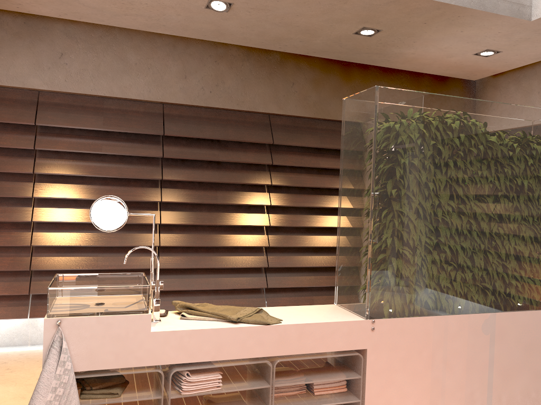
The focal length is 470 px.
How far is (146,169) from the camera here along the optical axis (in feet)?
13.0

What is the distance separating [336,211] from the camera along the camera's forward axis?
460 cm

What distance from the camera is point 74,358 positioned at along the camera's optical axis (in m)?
1.95

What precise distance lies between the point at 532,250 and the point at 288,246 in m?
2.11

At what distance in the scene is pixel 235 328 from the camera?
2174 millimetres

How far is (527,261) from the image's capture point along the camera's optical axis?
2749mm

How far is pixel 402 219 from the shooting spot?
2.46 metres

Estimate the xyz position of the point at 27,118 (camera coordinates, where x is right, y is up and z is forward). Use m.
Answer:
(-1.89, 0.65, 3.63)

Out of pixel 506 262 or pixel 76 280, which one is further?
pixel 506 262

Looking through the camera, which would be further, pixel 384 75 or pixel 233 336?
pixel 384 75

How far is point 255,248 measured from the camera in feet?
14.3

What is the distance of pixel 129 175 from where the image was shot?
388 cm

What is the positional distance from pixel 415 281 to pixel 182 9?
93.3 inches

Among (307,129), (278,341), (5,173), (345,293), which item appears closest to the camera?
(278,341)

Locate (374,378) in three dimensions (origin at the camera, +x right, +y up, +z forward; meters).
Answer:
(0.54, -0.92, 2.43)

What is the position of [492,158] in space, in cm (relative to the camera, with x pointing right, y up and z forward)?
(125, 25, 264)

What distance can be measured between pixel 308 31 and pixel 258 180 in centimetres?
135

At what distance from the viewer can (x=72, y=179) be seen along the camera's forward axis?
3.81m

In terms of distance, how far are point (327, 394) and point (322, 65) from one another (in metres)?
3.10

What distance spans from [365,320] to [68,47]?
3132mm

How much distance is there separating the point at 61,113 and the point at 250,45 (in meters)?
1.64

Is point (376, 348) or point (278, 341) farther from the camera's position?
point (376, 348)

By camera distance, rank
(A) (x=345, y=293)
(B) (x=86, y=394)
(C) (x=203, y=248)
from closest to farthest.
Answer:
(B) (x=86, y=394) < (A) (x=345, y=293) < (C) (x=203, y=248)
